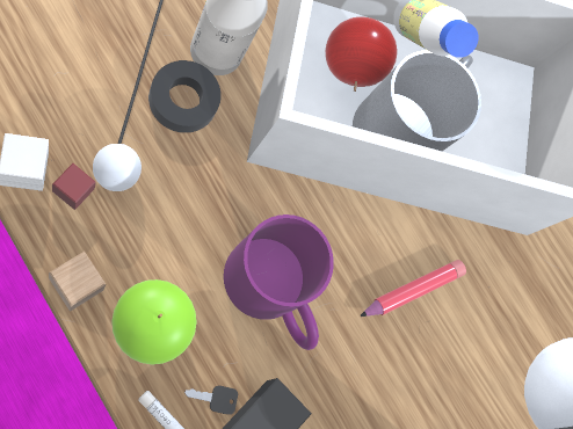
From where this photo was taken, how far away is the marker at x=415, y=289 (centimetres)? 79.2
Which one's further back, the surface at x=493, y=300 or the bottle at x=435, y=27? surface at x=493, y=300
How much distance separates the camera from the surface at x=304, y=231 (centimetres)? 72.3
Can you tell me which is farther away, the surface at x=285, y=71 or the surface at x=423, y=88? surface at x=423, y=88
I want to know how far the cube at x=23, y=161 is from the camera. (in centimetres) 70.1
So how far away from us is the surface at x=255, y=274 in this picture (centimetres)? 76.6
